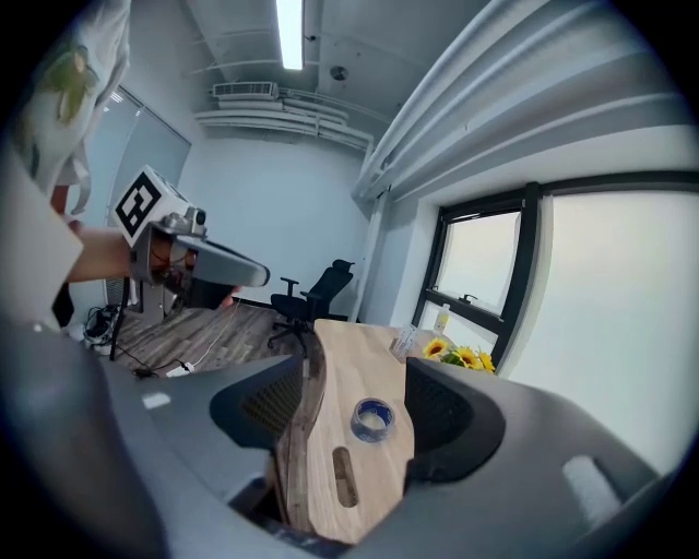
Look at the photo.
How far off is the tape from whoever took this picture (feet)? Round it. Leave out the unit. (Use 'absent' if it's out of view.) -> 1
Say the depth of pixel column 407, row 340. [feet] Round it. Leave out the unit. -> 2
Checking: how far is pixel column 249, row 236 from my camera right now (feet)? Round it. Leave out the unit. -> 7
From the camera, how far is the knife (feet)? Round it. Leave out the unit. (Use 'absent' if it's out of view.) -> absent
